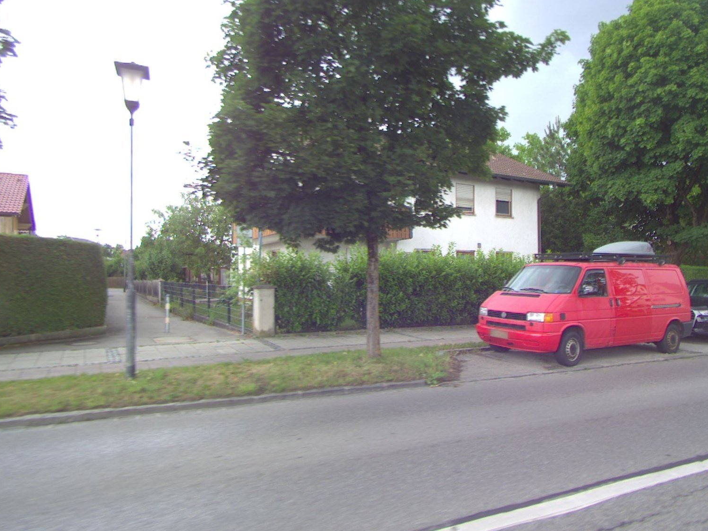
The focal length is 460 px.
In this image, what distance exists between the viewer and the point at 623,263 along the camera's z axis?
9.76 meters

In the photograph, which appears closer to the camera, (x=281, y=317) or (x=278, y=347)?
(x=278, y=347)

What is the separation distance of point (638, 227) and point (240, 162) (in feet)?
93.8

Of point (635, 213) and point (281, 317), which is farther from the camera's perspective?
point (635, 213)

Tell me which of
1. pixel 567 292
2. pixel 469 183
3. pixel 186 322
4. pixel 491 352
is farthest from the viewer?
pixel 469 183

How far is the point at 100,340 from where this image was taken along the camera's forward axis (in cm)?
920

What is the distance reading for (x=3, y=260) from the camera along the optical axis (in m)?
8.98

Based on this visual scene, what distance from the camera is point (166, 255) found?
27849mm

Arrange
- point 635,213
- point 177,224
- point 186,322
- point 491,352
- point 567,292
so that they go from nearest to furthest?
1. point 567,292
2. point 491,352
3. point 186,322
4. point 635,213
5. point 177,224

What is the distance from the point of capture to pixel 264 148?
618cm

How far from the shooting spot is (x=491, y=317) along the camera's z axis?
923 cm

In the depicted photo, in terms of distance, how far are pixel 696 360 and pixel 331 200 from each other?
24.0ft

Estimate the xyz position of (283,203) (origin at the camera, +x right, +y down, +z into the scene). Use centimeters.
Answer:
(-105, -89, 688)

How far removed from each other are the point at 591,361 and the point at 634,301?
1.93 metres

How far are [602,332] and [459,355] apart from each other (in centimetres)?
279

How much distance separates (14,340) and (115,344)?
2307 millimetres

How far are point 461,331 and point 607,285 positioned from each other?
3.68 meters

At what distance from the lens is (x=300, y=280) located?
11161 millimetres

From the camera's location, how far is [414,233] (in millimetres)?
18962

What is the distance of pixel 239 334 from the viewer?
1039 centimetres

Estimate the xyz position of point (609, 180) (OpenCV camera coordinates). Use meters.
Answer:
(11.20, -3.58, 20.85)

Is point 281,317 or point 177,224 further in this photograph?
point 177,224

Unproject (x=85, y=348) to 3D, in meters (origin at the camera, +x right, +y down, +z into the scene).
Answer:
(-4.95, 1.47, 8.34)
